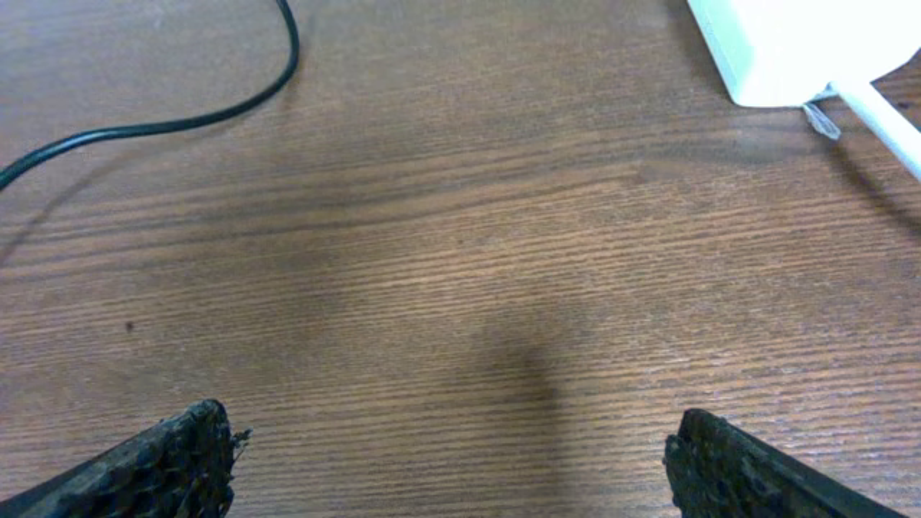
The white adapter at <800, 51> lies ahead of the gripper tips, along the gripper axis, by 4 inches.
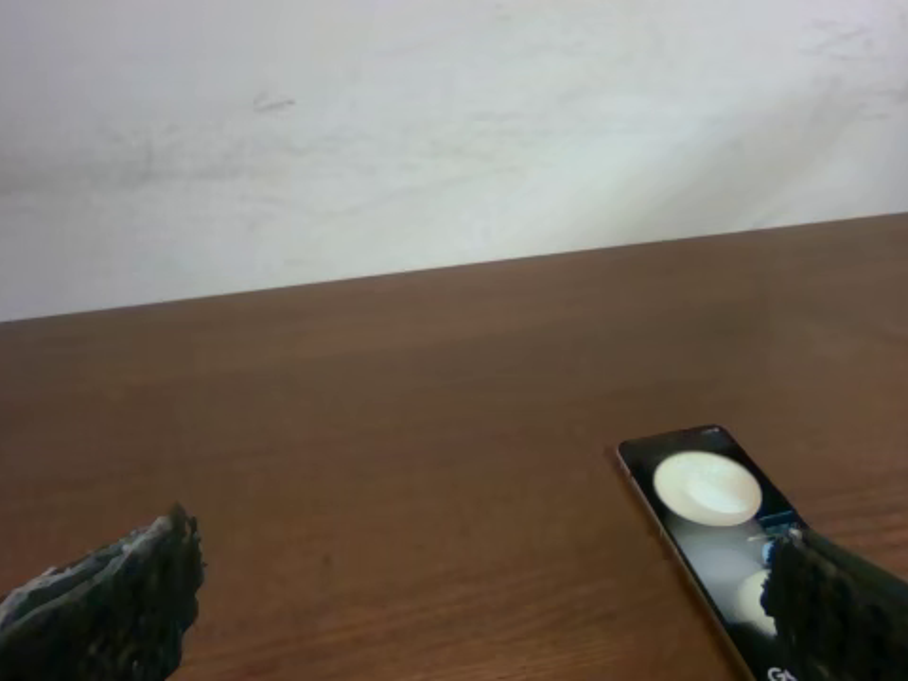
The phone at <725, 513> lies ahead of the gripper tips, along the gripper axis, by 7 inches.
